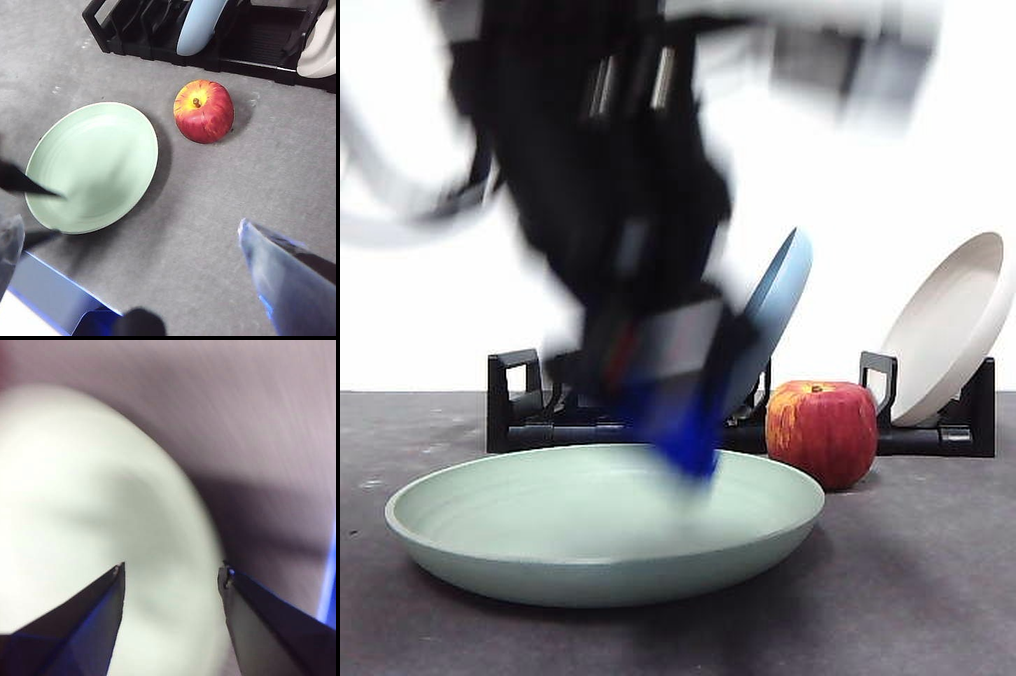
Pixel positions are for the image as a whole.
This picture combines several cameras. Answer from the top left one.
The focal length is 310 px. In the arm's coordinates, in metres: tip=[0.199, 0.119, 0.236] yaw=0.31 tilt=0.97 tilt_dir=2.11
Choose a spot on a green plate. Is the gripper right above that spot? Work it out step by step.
Green plate: at (96, 164)
Spot straight below the gripper: (202, 308)
Offset right in the image ≈ -0.128 m
Offset up in the image ≈ 0.192 m
Image right, in the arm's axes = (cos(yaw), sin(yaw)) = (cos(0.31), sin(0.31)) = (0.952, 0.305)
Image up, in the arm's axes = (-sin(yaw), cos(yaw)) = (-0.305, 0.952)
Move = offset right · image right + offset up · image up = -0.128 · (0.952, 0.305) + 0.192 · (-0.305, 0.952) = (-0.180, 0.144) m
Target = tip + move = (0.199, 0.119) + (-0.180, 0.144) = (0.019, 0.263) m
Length of the move = √((-0.180)² + 0.144²) = 0.231 m
Lined up (within 0.02 m)? 0.231 ≥ 0.02, so no
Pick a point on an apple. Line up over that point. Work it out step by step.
Apple: at (204, 111)
Spot straight below the gripper: (202, 308)
Offset right in the image ≈ 0.032 m
Offset up in the image ≈ 0.190 m
Image right, in the arm's axes = (cos(yaw), sin(yaw)) = (cos(0.31), sin(0.31)) = (0.952, 0.305)
Image up, in the arm's axes = (-sin(yaw), cos(yaw)) = (-0.305, 0.952)
Move = offset right · image right + offset up · image up = 0.032 · (0.952, 0.305) + 0.190 · (-0.305, 0.952) = (-0.027, 0.191) m
Target = tip + move = (0.199, 0.119) + (-0.027, 0.191) = (0.172, 0.310) m
Length of the move = √((-0.027)² + 0.191²) = 0.193 m
Already lined up (within 0.02 m)? 0.193 ≥ 0.02, so no
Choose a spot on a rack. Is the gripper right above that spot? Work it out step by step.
Rack: at (254, 49)
Spot straight below the gripper: (202, 308)
Offset right in the image ≈ 0.108 m
Offset up in the image ≈ 0.322 m
Image right, in the arm's axes = (cos(yaw), sin(yaw)) = (cos(0.31), sin(0.31)) = (0.952, 0.305)
Image up, in the arm's axes = (-sin(yaw), cos(yaw)) = (-0.305, 0.952)
Move = offset right · image right + offset up · image up = 0.108 · (0.952, 0.305) + 0.322 · (-0.305, 0.952) = (0.005, 0.339) m
Target = tip + move = (0.199, 0.119) + (0.005, 0.339) = (0.204, 0.458) m
Length of the move = √(0.005² + 0.339²) = 0.339 m
Lined up (within 0.02 m)? 0.339 ≥ 0.02, so no
